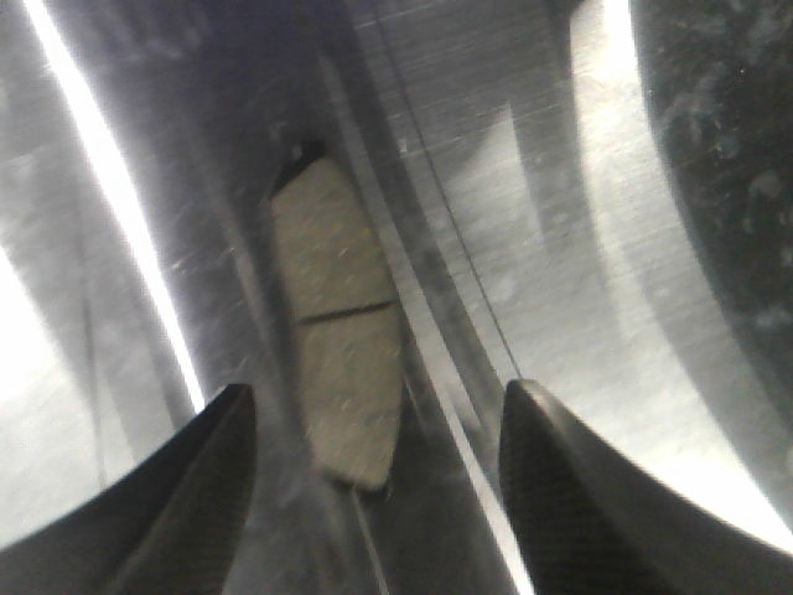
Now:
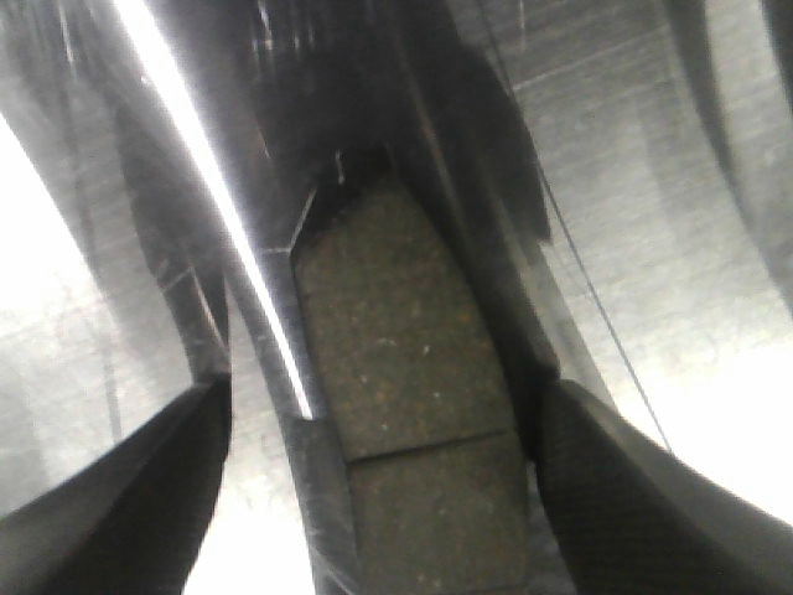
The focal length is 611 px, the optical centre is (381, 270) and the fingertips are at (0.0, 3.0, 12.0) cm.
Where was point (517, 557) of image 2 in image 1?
[396, 381]
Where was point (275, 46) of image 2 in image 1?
[267, 86]
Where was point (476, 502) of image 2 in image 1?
[371, 347]
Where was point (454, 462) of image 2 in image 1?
[358, 323]
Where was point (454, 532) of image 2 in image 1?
[358, 365]
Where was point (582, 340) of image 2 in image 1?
[444, 261]
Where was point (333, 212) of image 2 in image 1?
[293, 172]
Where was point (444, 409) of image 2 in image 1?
[353, 288]
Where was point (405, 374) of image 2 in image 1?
[330, 267]
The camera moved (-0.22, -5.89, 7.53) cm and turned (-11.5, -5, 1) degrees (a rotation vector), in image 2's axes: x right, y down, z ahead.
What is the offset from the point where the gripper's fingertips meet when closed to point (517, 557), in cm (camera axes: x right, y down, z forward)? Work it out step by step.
Same point in image 1: (396, 381)
Lens distortion: small
Corrected for the turn = (396, 381) rotated by (11.5, 5, -1) degrees = (450, 257)
Shift in y = 257 - 557 = -300 px
Pixels from centre = 257 - 270 = -13 px
Depth = (focal length * move down - pixels from centre * move ahead) / shift = (611 * (-5.89) - (-13) * 7.53) / (-300) = (-3598.79 - (-97.89)) / (-300) = -3500.9 / (-300) = 11.7 cm
Right of the camera = (x - centre x) * depth / focal length = (517 - 381) * 11.7 / 611 = 2.6 cm
Down from the camera = (y - centre y) * depth / focal length = (557 - 270) * 11.7 / 611 = 5.5 cm
From the fingertips = (right, down, depth) - fingertips = (2.6, 5.5, 11.7) - (0.0, 3.0, 12.0) = (2.6, 2.5, -0.3) cm
Between the fingers? no
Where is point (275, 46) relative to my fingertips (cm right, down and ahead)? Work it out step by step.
Same point in image 1: (267, 86)
Lens distortion: small
Corrected for the turn = (267, 86) rotated by (11.5, 5, -1) degrees = (310, -53)
Shift in y = -53 - 46 = -99 px
Pixels from centre = -53 - 270 = -323 px
Depth = (focal length * move down - pixels from centre * move ahead) / shift = (611 * (-5.89) - (-323) * 7.53) / (-99) = (-3598.79 - (-2432.19)) / (-99) = -1166.6 / (-99) = 11.8 cm
Right of the camera = (x - centre x) * depth / focal length = (275 - 381) * 11.8 / 611 = -2.0 cm
Down from the camera = (y - centre y) * depth / focal length = (46 - 270) * 11.8 / 611 = -4.3 cm
From the fingertips = (right, down, depth) - fingertips = (-2.0, -4.3, 11.8) - (0.0, 3.0, 12.0) = (-2.0, -7.3, -0.2) cm
Between the fingers? no
